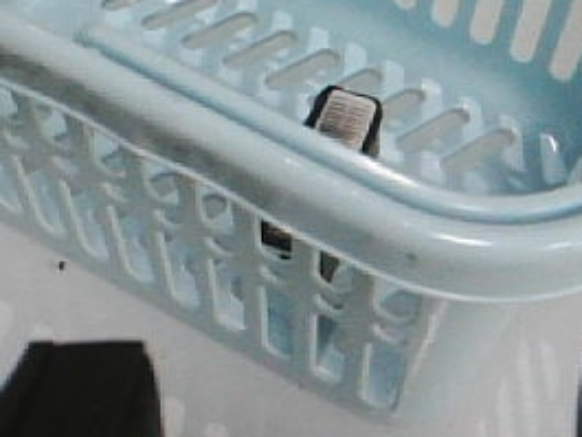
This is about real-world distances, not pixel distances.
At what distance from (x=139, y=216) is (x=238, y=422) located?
3.81 inches

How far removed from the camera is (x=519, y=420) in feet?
1.331

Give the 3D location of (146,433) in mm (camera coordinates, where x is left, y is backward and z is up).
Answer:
(14, -108, -21)

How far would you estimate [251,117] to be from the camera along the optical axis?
239mm

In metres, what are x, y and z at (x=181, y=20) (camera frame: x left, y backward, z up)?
(0.050, -0.493, 0.091)

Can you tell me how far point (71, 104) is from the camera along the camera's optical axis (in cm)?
25.6

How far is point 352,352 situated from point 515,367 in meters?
0.101

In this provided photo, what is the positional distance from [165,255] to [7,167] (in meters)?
0.062

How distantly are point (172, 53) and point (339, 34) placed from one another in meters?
0.076

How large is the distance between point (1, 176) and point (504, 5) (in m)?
0.212

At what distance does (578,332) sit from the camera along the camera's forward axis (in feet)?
1.395

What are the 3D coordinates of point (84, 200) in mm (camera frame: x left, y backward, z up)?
(76, -405, 7)

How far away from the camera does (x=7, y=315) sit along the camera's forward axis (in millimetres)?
420

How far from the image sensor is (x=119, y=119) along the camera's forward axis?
24.9 centimetres

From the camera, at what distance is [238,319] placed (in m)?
0.393

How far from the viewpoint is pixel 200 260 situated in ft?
1.146

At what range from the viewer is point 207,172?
0.246 metres
